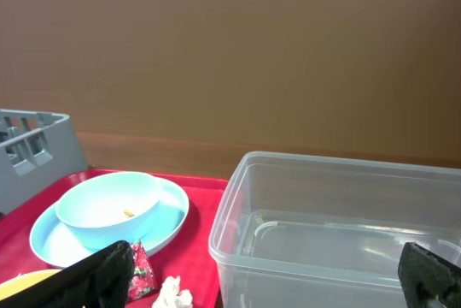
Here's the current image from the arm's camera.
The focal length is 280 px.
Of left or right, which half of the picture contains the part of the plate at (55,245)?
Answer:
Left.
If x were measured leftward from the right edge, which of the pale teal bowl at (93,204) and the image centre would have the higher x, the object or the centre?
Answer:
The object.
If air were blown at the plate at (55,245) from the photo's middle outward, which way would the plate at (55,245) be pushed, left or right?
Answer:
Left.
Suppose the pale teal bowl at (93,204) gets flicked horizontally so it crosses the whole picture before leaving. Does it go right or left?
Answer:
Right.
